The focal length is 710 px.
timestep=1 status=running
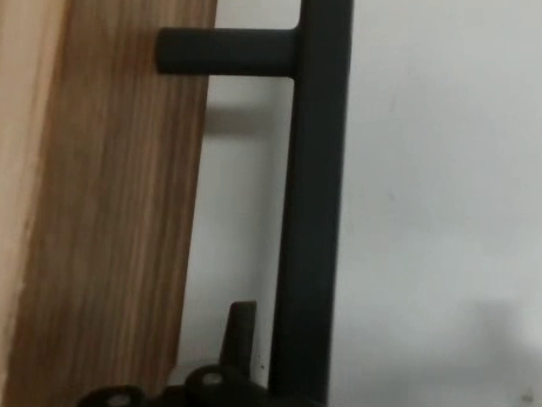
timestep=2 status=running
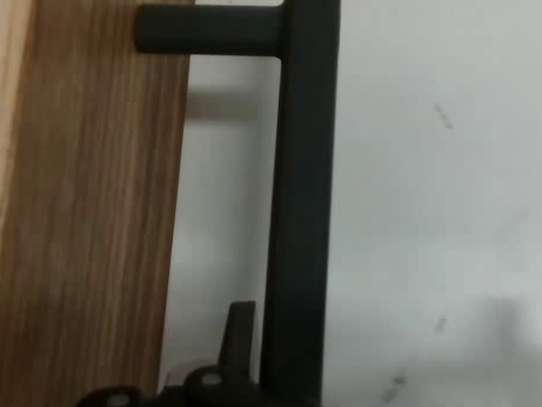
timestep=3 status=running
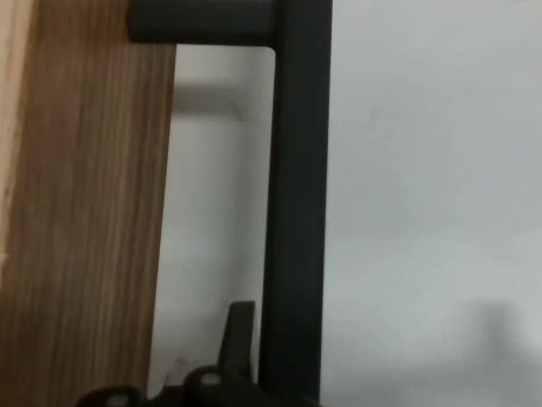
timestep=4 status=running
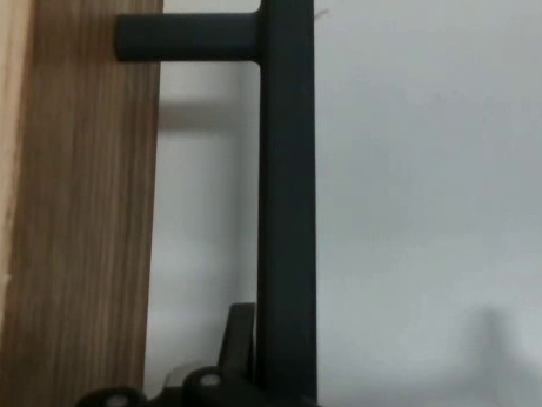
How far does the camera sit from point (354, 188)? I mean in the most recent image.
250 mm
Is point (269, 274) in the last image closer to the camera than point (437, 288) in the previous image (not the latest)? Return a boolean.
true
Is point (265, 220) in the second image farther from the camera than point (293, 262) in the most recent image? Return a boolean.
true
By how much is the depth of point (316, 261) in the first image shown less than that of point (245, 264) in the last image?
66 mm
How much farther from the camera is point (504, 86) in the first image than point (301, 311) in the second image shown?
85 mm
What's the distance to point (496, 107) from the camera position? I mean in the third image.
244 mm
